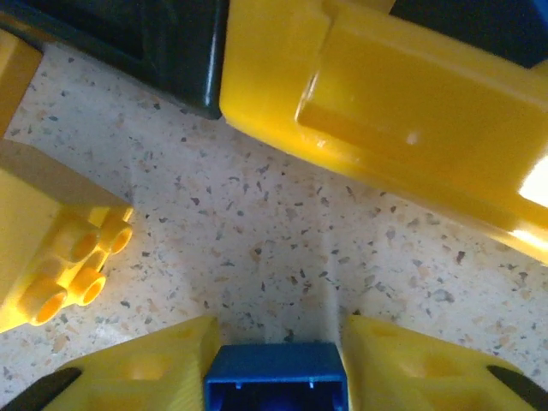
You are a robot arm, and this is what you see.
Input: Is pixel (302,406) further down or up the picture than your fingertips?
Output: Down.
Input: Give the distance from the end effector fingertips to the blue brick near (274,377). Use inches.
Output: Approximately 0.7 in.
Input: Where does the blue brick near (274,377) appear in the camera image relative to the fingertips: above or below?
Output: Below.
